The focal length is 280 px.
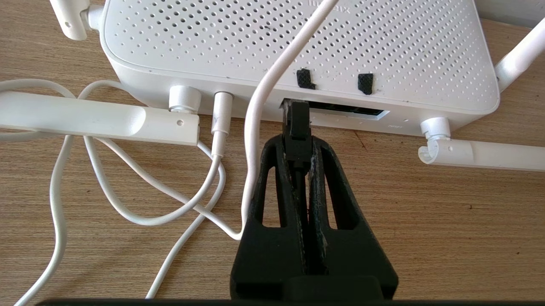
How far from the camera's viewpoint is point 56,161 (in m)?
0.136

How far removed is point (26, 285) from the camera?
128mm

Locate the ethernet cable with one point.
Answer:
(297, 128)

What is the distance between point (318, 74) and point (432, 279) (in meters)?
0.145

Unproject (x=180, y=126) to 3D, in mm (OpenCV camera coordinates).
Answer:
(-45, -15, 134)

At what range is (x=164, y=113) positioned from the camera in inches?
5.25

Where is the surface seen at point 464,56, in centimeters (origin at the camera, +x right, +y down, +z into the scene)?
(12.5, -6.6, 18.0)

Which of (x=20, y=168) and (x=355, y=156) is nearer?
(x=20, y=168)

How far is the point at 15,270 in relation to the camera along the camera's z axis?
0.129 m

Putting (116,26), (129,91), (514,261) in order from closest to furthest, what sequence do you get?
1. (116,26)
2. (129,91)
3. (514,261)

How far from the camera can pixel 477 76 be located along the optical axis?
0.178 meters

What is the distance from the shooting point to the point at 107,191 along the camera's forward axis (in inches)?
5.14

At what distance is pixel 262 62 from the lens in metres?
0.143

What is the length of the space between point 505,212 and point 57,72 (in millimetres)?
310

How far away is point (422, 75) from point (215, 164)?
0.436 ft

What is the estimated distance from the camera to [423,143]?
0.203 meters

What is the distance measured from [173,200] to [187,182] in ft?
0.042

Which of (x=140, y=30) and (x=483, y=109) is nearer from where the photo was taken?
(x=140, y=30)
